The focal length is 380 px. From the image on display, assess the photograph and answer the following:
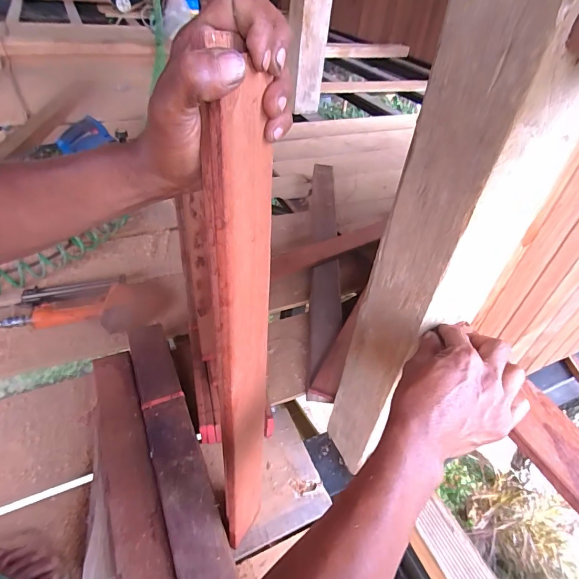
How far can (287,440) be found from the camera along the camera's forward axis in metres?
0.661

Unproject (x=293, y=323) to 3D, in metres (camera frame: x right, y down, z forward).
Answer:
(0.010, 0.078, 0.876)

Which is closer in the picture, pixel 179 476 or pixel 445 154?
pixel 445 154

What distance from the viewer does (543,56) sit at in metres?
0.233

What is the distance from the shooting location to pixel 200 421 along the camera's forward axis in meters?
0.604

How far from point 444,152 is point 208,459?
57.0 centimetres

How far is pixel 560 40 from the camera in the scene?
9.08 inches

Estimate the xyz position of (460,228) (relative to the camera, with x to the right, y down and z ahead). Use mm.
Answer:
(143, -51, 317)

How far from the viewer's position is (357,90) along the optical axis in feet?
7.510

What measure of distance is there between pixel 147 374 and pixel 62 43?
7.924ft

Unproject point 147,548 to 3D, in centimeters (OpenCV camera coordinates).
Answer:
(-18.2, 33.2, 48.7)

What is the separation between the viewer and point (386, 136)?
1753 millimetres

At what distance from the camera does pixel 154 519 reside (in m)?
0.512

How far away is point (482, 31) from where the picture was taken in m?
0.265

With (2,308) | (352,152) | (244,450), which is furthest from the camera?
(352,152)

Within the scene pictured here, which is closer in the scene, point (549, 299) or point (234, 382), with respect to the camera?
point (234, 382)

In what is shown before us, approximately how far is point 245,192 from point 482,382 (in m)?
0.249

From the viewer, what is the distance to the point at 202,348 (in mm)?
681

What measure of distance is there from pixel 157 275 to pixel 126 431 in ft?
1.440

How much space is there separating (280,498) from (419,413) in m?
0.381

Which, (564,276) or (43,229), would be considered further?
(564,276)

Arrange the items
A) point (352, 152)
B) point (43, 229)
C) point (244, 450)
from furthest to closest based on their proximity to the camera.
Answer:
point (352, 152) > point (244, 450) > point (43, 229)

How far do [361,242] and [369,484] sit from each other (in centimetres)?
79.5
